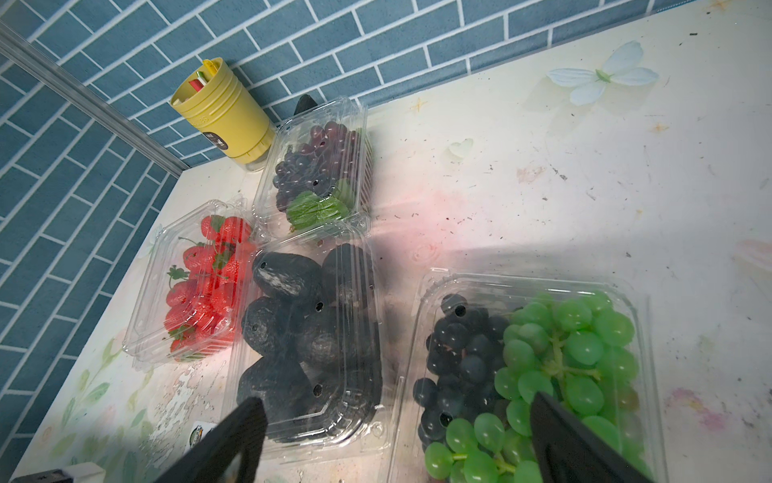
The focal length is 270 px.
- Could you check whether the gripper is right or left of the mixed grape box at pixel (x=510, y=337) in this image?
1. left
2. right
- 1
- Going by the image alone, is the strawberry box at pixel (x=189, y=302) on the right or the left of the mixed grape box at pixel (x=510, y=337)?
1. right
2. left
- 2
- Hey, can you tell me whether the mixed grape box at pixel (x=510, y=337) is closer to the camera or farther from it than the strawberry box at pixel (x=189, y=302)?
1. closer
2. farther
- 1
